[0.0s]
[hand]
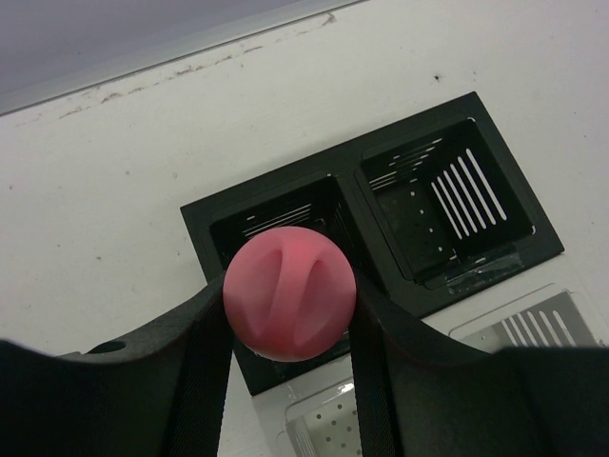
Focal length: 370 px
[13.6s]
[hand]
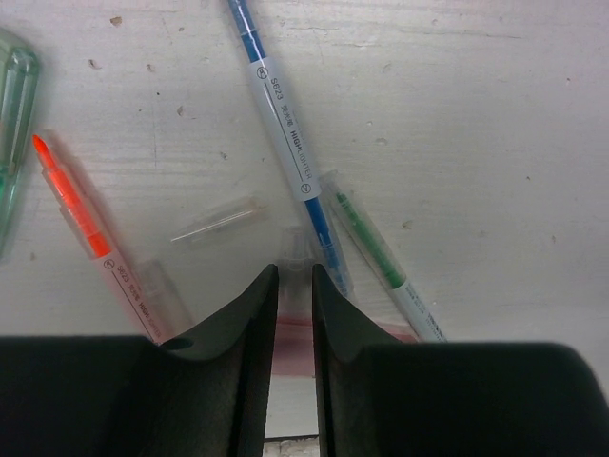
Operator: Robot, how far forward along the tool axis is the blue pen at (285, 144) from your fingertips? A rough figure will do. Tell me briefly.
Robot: Roughly 30 millimeters ahead of the tips.
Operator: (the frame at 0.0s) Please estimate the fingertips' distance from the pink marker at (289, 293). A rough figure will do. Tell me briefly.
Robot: Approximately 46 millimeters.
